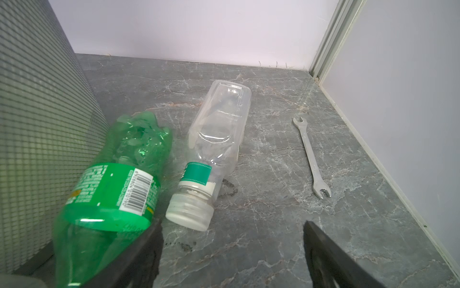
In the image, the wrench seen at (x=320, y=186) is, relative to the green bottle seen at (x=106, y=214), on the right.
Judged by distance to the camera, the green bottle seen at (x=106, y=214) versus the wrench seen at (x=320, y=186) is closer.
